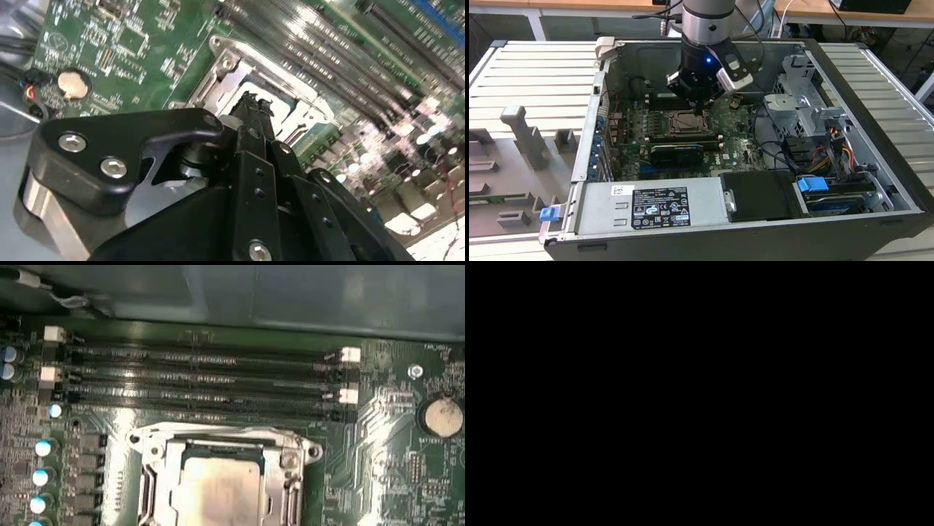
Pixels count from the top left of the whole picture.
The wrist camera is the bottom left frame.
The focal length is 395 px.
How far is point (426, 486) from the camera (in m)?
0.207
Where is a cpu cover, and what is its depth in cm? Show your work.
Pixel: (292, 479)
Endpoints: (138, 495), (302, 504)
Size in pixels = sqrt((302 - 138)^2 + (504 - 495)^2) = 164 px
Actual size ≈ 8.3 cm
Distance from the camera = focal length * actual size / size in pixels = 395 * 8.3 / 164 = 20.0 cm
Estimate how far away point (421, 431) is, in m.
0.208
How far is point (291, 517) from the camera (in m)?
0.199
